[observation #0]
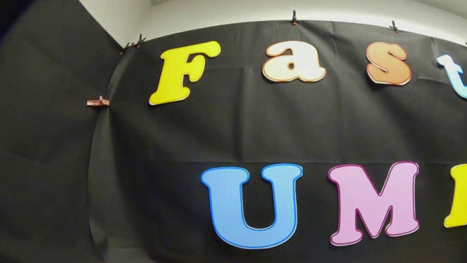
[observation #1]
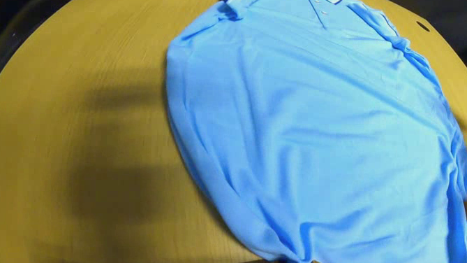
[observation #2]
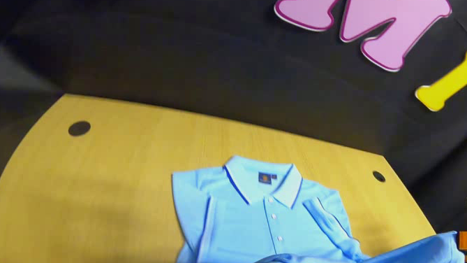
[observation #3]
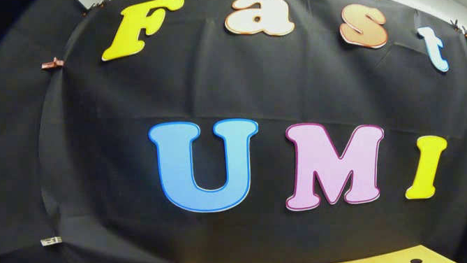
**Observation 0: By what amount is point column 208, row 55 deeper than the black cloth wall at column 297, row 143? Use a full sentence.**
The difference in camera distance, point column 208, row 55 minus the black cloth wall at column 297, row 143, is 9 inches.

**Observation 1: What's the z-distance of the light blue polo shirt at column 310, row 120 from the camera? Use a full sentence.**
From the lens, the light blue polo shirt at column 310, row 120 is about 7 inches away.

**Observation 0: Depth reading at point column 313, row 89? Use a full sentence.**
The photo places point column 313, row 89 at a depth of 30 inches.

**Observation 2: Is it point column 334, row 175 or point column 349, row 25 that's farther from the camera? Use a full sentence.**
Of the two, point column 334, row 175 and point column 349, row 25, the farther is point column 334, row 175.

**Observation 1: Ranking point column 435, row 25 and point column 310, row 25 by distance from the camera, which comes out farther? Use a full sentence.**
Between point column 435, row 25 and point column 310, row 25, the one lying at greater depth is point column 435, row 25.

